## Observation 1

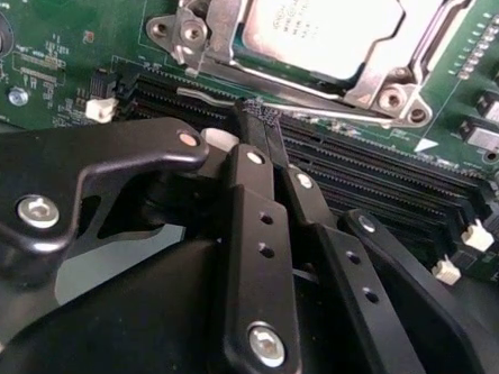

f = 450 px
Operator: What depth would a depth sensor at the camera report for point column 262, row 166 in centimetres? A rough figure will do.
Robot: 12 centimetres or so.
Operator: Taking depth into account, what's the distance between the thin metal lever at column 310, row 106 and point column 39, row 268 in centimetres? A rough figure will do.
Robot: About 11 centimetres, straight-line.
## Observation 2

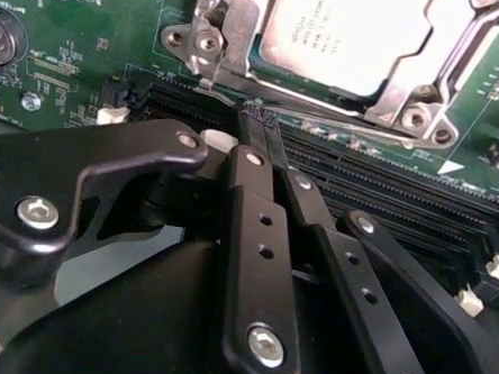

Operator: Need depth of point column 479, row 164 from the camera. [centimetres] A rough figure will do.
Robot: It's 15 centimetres away.
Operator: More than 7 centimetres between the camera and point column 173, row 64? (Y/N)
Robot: Y
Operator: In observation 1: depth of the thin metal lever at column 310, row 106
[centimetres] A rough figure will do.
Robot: I'd estimate 16 centimetres.
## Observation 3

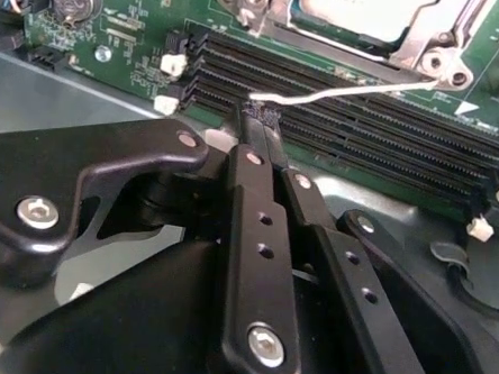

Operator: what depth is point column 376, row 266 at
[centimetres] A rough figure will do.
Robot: Looks like 11 centimetres.
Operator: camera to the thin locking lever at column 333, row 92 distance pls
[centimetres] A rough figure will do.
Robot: Approximately 18 centimetres.
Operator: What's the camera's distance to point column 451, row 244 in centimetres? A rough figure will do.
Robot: Estimated at 20 centimetres.
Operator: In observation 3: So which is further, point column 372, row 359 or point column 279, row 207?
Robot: My answer is point column 279, row 207.
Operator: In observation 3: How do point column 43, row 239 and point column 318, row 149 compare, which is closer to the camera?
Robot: Pretty sure it's point column 43, row 239.
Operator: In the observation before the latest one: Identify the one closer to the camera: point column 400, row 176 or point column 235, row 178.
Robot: It's point column 235, row 178.
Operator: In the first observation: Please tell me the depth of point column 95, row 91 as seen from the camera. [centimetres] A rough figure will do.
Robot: It's about 15 centimetres away.
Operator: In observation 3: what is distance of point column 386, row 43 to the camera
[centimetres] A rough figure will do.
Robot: I'd say 16 centimetres.
